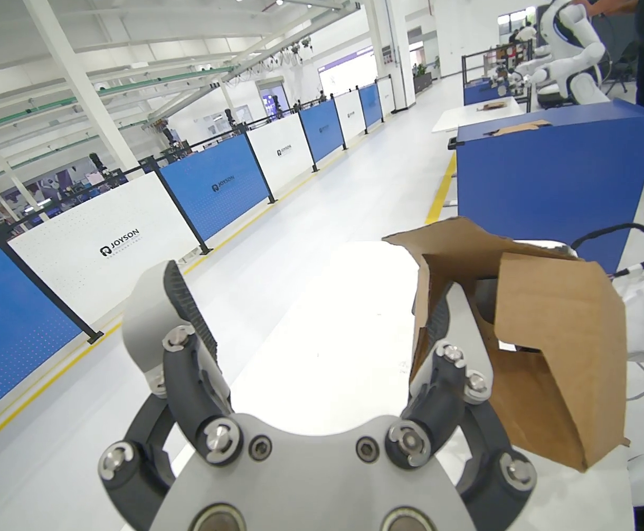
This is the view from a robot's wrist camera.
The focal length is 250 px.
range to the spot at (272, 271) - 2.22 meters
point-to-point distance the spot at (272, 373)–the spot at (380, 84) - 7.09 meters
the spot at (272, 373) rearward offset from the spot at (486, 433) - 0.43 meters
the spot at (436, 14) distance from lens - 5.97 meters
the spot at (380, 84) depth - 5.86 meters
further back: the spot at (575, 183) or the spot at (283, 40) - The spot at (283, 40)
